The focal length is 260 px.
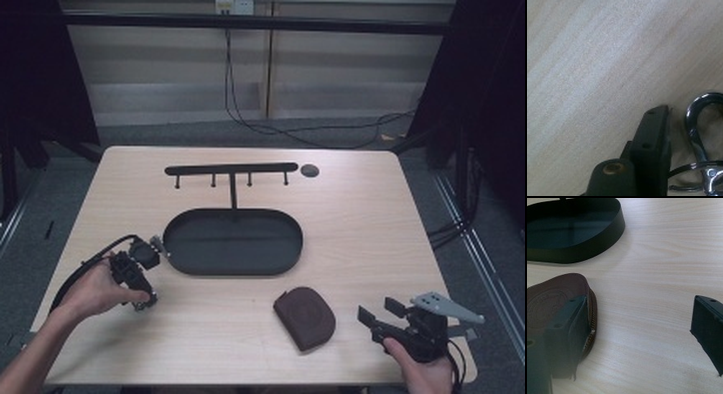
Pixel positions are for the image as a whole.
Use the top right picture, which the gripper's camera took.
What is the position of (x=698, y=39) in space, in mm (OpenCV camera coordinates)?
(29, -23, 97)

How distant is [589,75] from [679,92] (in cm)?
3.6

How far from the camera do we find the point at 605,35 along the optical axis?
0.10 m

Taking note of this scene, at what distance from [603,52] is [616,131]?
33 mm

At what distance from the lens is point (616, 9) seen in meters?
0.10

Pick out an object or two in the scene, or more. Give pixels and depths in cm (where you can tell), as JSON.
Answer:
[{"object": "thin key ring", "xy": [684, 170]}, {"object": "silver carabiner clip", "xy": [713, 96], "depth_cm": 9.6}]

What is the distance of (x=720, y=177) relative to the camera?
0.293 ft

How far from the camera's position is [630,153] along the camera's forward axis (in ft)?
0.23

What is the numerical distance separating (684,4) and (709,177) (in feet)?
0.22

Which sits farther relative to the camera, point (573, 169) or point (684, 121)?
point (573, 169)

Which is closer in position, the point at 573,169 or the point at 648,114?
the point at 648,114

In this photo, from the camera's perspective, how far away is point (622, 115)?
0.11m

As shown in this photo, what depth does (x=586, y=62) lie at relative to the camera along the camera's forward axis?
107 mm

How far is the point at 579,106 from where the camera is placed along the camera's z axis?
11.1 centimetres

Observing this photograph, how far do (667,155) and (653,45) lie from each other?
0.04m

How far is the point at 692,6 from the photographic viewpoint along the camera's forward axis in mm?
96

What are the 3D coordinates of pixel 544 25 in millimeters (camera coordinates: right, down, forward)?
(-29, -27, 106)
